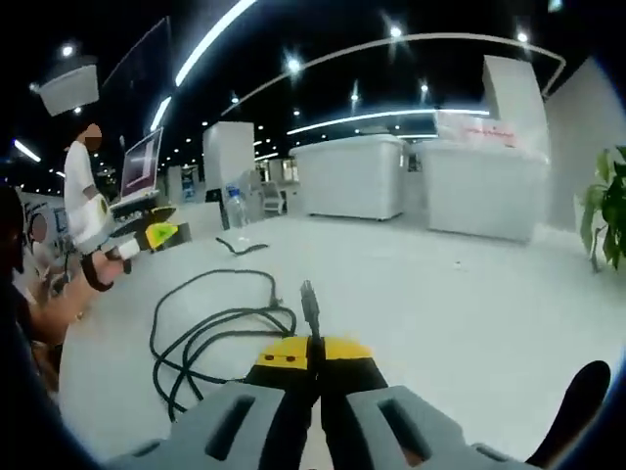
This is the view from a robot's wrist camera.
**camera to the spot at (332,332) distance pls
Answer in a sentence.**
Along the camera's viewing axis, the spot at (332,332) is 201 millimeters out.

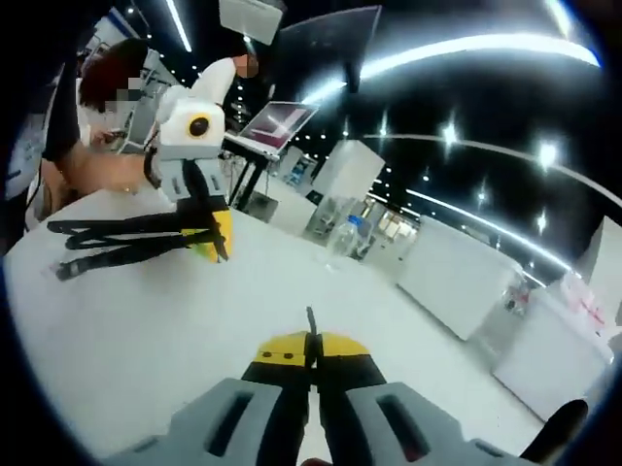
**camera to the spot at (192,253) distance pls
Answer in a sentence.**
Along the camera's viewing axis, the spot at (192,253) is 236 millimeters out.

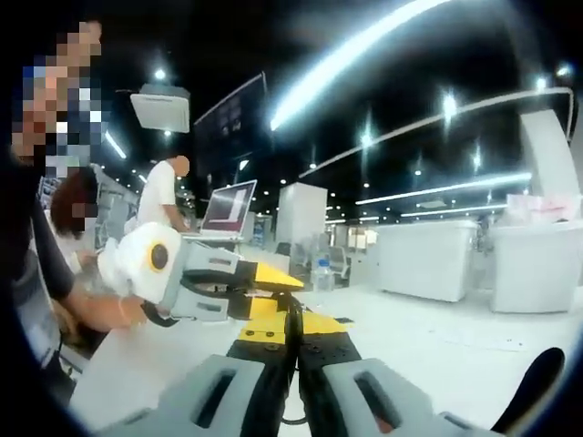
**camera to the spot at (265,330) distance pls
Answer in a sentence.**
Along the camera's viewing axis, the spot at (265,330) is 78 millimeters out.

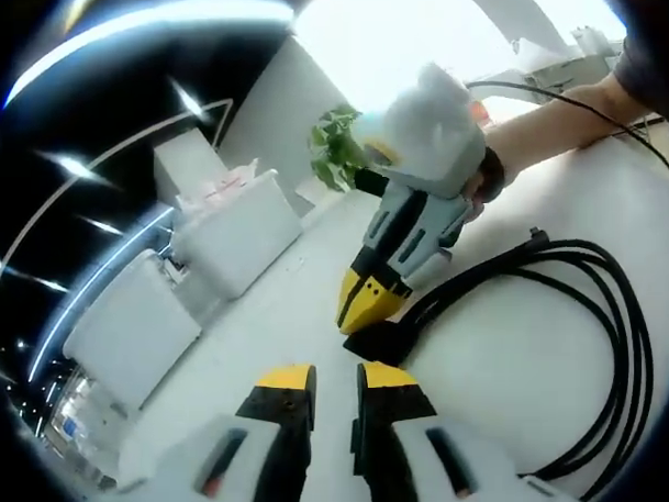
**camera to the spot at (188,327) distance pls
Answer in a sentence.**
Along the camera's viewing axis, the spot at (188,327) is 510 millimeters out.

